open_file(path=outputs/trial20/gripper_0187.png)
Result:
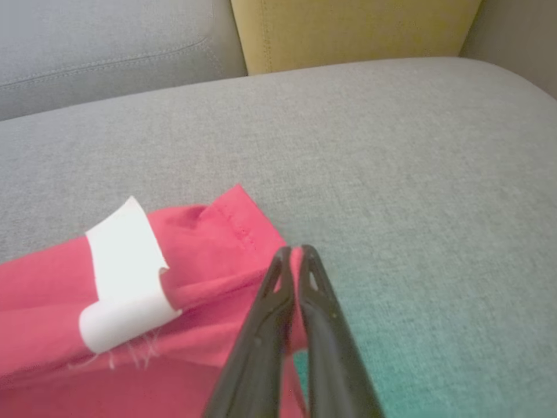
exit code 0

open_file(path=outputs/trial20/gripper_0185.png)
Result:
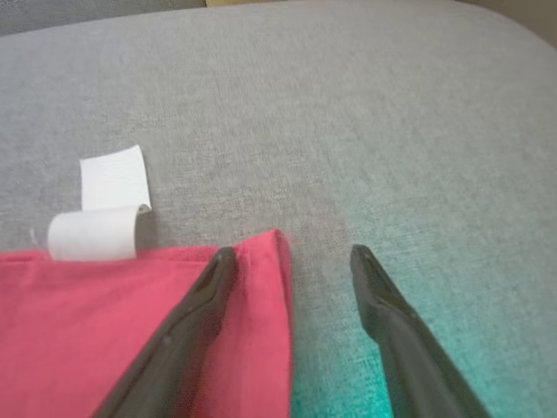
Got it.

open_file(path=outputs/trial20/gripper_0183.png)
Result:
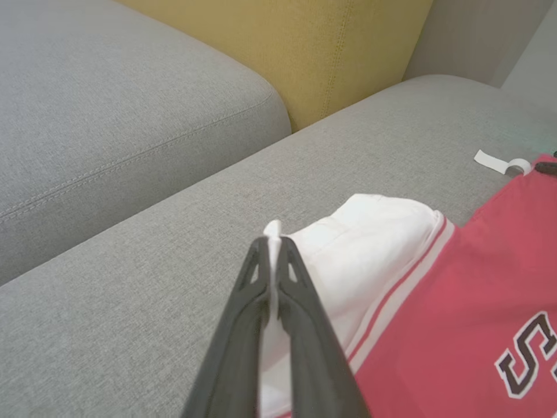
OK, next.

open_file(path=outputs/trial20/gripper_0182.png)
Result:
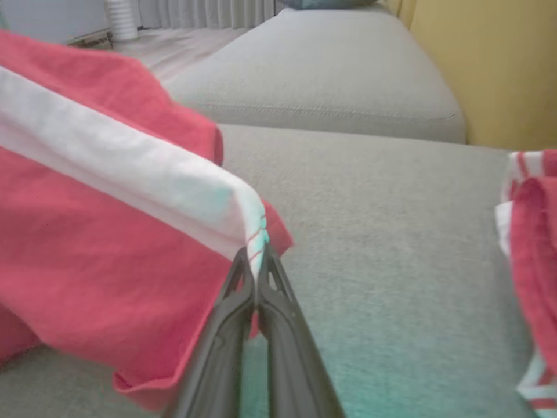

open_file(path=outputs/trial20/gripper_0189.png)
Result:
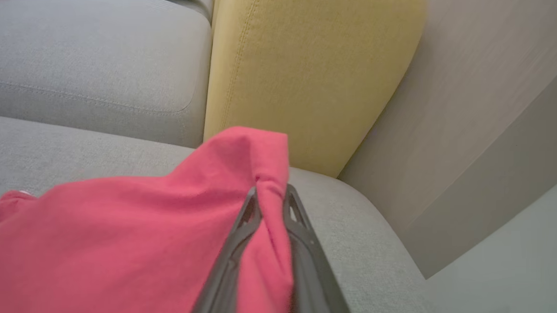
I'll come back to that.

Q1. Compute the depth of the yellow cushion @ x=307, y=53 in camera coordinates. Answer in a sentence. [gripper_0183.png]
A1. It's about 19.4 inches away.

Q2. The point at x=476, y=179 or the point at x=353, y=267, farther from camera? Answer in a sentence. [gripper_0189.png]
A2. That would be the point at x=476, y=179.

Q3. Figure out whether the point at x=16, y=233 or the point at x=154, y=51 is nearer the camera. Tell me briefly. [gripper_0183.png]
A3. Going with the point at x=16, y=233.

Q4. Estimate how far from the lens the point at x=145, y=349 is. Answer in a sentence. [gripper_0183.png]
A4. The point at x=145, y=349 sits about 6.4 inches away.

